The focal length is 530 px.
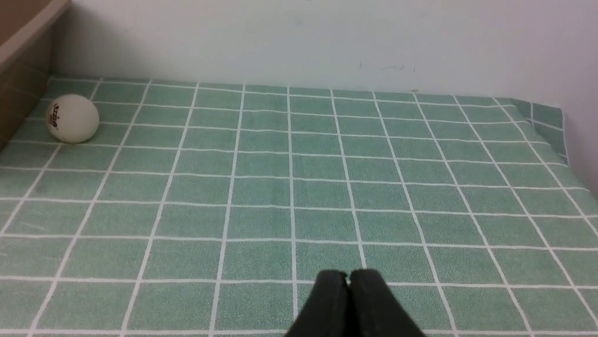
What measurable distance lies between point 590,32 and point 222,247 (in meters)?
0.478

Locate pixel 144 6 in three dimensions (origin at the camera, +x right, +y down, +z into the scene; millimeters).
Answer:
(-153, -161, 542)

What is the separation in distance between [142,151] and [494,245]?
0.299 m

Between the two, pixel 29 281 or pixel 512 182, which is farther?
pixel 512 182

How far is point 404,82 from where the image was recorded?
60.3cm

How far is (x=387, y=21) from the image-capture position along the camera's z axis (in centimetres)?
56.2

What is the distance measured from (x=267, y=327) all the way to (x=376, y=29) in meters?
0.365

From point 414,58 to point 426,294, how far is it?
323 millimetres

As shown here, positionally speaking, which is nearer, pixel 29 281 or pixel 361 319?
pixel 361 319

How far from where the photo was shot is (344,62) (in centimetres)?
58.6

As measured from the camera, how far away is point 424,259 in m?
0.370

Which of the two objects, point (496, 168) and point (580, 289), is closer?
point (580, 289)

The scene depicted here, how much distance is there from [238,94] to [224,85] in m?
0.025

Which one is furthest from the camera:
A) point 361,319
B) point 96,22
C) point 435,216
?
point 96,22

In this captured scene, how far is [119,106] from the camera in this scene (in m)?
0.527

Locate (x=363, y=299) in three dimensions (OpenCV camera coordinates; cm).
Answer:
(1.2, 2.4, 9.8)

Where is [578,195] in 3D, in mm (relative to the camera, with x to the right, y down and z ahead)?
(245, 24, 453)

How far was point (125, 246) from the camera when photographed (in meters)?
0.362

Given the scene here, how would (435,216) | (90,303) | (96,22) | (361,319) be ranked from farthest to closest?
(96,22) → (435,216) → (90,303) → (361,319)

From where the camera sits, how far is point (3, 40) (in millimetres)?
527

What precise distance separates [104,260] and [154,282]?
40 mm

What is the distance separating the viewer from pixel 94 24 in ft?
1.804

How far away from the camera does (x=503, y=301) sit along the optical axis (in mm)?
342
